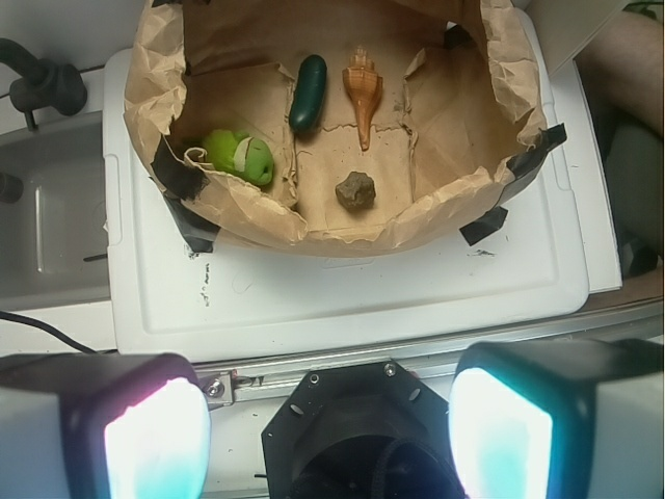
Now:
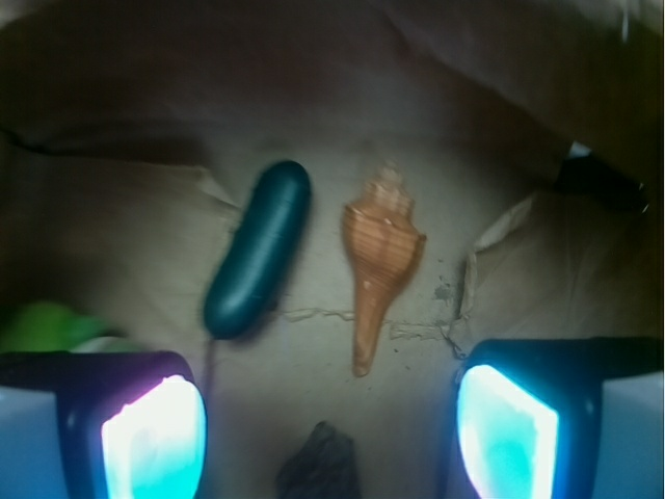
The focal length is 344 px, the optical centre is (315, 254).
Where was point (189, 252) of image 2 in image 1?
[274, 107]
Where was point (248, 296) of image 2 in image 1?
[309, 111]
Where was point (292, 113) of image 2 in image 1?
[310, 34]
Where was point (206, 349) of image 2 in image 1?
[291, 147]
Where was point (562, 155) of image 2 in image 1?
[443, 30]
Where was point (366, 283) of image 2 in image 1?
[358, 101]
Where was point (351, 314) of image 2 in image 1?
[355, 123]
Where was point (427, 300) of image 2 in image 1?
[390, 112]
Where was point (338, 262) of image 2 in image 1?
[344, 101]
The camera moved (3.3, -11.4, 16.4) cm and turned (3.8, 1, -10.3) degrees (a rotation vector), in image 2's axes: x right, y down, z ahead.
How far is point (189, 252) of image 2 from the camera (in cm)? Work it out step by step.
Match in image 1: (274, 107)
Lens distortion: small
With the camera's turn undone = (274, 107) rotated by (-3.8, -1, 10.3) degrees = (293, 128)
Disparity in y = 128 − 252 = -124 px
Pixels from centre = 128 − 254 = -126 px
Depth = (focal length × move down − pixels from centre × move ahead) ÷ disparity = (344 × (-11.4) − (-126) × 16.4) ÷ (-124) = (-3921.6 − (-2066.4)) ÷ (-124) = -1855.2 ÷ (-124) = 15.0 cm
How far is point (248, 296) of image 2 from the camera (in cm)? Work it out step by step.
Match in image 1: (309, 111)
Lens distortion: small
With the camera's turn undone = (309, 111) rotated by (-3.8, -1, 10.3) degrees = (326, 138)
Disparity in y = 138 − 296 = -158 px
Pixels from centre = 138 − 254 = -116 px
Depth = (focal length × move down − pixels from centre × move ahead) ÷ disparity = (344 × (-11.4) − (-116) × 16.4) ÷ (-158) = (-3921.6 − (-1902.4)) ÷ (-158) = -2019.2 ÷ (-158) = 12.8 cm
